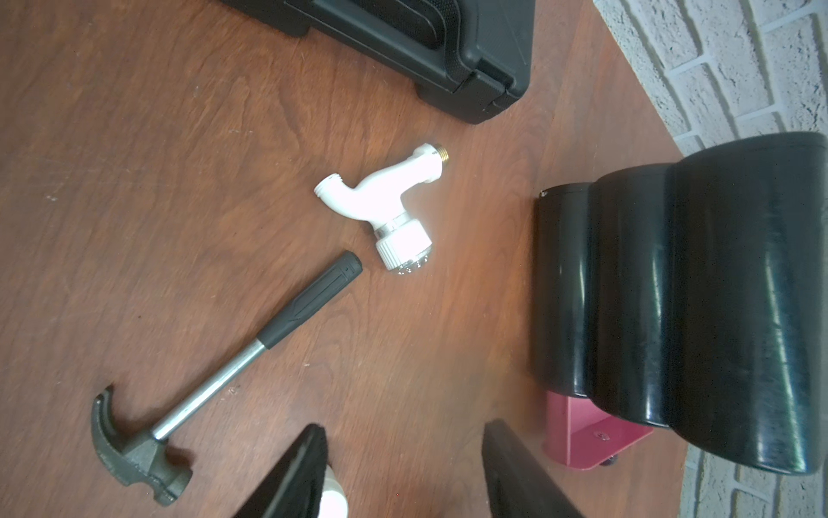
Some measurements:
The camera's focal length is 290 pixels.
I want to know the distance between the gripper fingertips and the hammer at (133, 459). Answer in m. 0.151 metres.
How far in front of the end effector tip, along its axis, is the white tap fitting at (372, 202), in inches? 5.3 inches.
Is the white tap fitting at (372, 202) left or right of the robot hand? Left.
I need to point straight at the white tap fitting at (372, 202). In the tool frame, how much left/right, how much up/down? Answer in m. Left by 0.025 metres, then up by 0.034 metres.
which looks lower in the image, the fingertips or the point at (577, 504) The point at (577, 504).
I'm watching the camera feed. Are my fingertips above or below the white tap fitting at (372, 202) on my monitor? Below.
